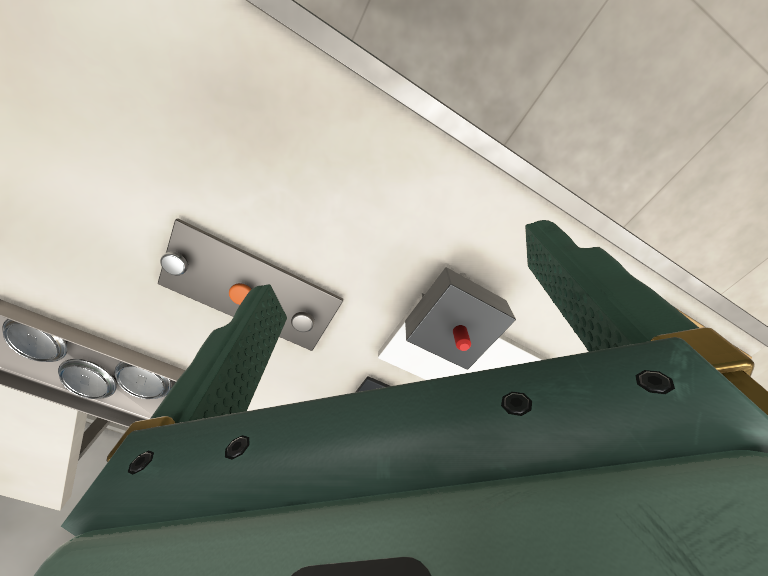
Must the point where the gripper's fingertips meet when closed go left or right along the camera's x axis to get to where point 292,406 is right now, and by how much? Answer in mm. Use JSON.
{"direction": "left", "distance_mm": 23}

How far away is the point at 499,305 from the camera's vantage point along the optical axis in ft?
1.570

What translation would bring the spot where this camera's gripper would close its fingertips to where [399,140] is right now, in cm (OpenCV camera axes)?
(1.4, -17.7, 27.6)

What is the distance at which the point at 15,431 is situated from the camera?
90.2cm

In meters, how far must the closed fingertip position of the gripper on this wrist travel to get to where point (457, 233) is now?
0.358

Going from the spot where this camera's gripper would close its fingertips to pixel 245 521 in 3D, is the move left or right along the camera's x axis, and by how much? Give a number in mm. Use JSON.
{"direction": "left", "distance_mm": 26}

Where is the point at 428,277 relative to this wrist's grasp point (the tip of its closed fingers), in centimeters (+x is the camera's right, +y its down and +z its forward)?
(6.2, -1.0, 37.4)

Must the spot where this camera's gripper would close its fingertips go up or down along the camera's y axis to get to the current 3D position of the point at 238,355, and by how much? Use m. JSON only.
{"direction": "down", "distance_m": 0.029}

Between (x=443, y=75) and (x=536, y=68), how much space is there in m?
0.293

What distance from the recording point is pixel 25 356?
0.603m

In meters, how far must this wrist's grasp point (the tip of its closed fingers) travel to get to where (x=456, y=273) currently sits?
0.349

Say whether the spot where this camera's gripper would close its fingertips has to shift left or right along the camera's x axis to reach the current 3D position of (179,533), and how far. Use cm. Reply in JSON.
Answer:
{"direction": "left", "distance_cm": 3.6}

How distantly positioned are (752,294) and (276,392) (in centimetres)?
199.1

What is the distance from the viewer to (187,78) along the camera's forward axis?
40.0cm

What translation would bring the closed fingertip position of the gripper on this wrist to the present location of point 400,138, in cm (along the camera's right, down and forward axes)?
(1.5, -17.9, 27.5)

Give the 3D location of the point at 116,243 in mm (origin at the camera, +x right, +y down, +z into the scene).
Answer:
(-393, -65, 510)

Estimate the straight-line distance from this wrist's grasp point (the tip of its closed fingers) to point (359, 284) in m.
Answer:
0.385

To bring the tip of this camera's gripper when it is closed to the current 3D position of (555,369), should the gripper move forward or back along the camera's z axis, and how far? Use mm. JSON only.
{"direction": "back", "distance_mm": 92}

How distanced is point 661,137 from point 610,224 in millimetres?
1068

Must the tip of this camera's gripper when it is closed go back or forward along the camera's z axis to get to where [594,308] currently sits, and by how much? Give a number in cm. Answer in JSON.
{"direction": "back", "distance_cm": 6.1}
